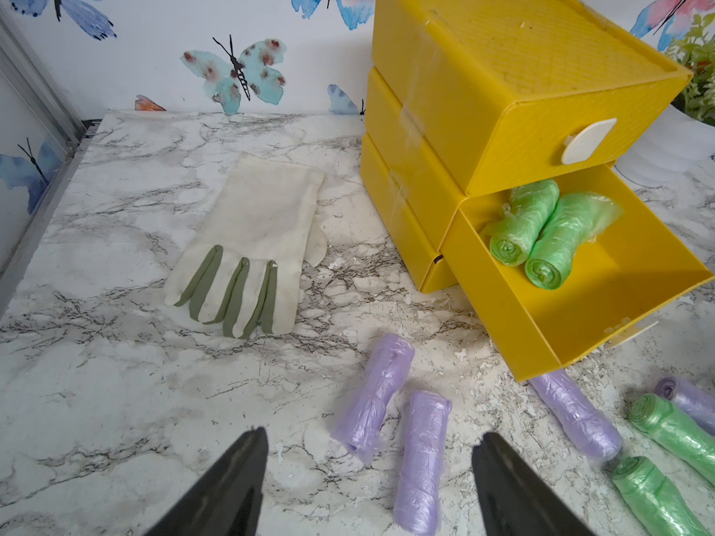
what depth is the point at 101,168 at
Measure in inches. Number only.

17.2

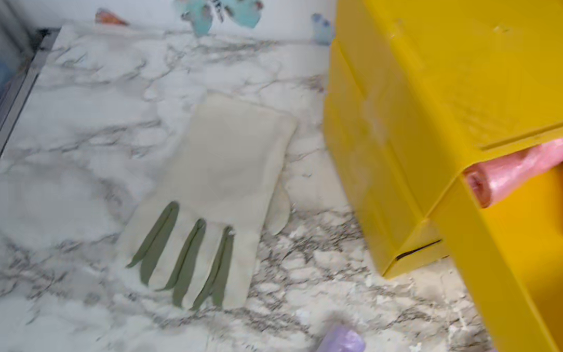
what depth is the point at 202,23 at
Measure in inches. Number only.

22.4

